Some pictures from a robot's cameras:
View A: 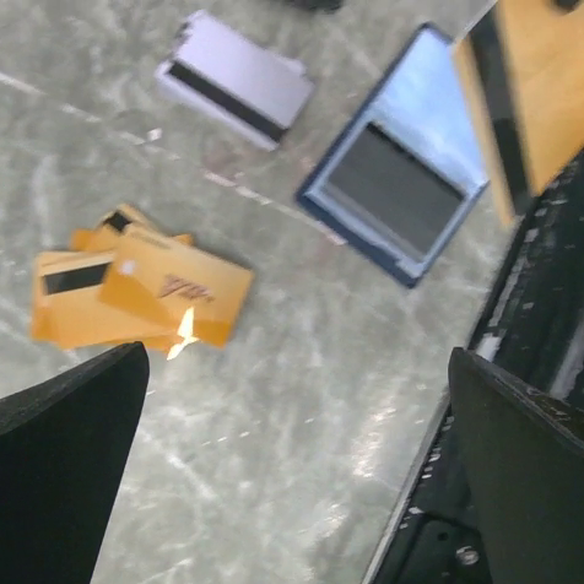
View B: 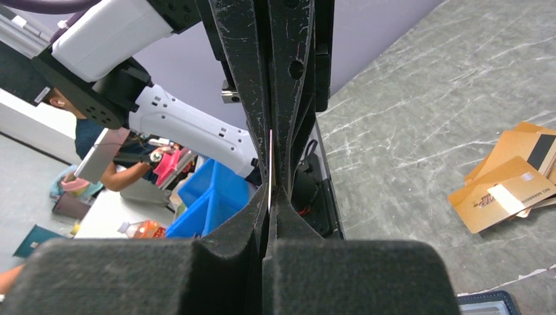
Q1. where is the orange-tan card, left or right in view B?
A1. right

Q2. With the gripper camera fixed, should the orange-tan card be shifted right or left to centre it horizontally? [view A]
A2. right

